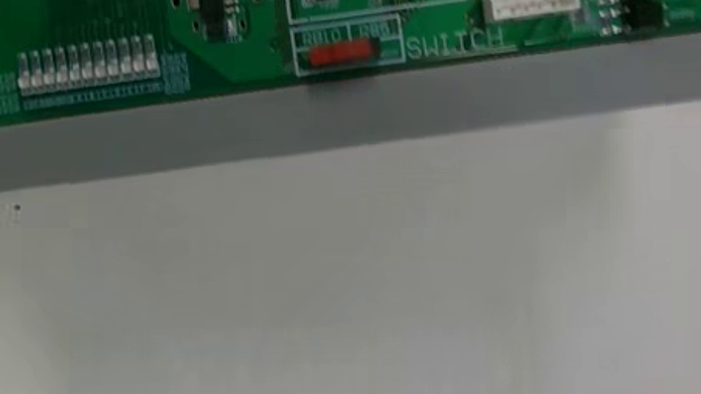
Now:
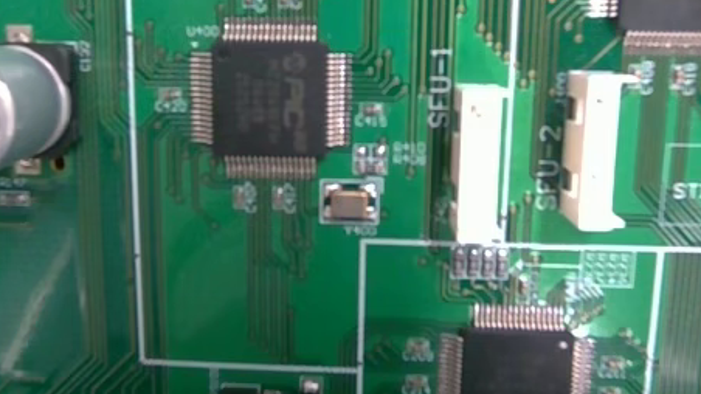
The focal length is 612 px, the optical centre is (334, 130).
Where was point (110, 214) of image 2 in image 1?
out of view
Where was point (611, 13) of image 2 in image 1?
out of view
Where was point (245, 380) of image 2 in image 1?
out of view
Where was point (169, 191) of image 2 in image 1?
out of view
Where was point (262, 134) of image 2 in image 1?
out of view
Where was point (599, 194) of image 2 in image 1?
out of view
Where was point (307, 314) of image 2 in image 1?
out of view
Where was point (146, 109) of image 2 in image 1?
out of view
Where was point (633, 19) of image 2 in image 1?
out of view
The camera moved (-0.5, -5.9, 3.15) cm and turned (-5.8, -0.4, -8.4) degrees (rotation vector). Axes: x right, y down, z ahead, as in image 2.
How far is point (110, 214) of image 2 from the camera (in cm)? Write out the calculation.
Match in image 1: out of view, so can't triangulate
Depth by eye ≈ 5.5 cm
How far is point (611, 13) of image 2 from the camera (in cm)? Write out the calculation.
Match in image 1: out of view, so can't triangulate
Depth by eye ≈ 5.0 cm
